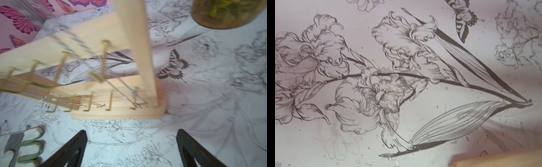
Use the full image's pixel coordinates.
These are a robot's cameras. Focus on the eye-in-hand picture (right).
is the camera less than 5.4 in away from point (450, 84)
no
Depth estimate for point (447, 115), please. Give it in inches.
It's roughly 11.6 in from the lens.
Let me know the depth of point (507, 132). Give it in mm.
About 342 mm.
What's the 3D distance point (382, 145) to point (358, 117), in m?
Around 0.042 m.
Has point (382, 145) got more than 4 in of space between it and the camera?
yes
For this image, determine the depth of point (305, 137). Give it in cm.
19.3 cm from the camera.
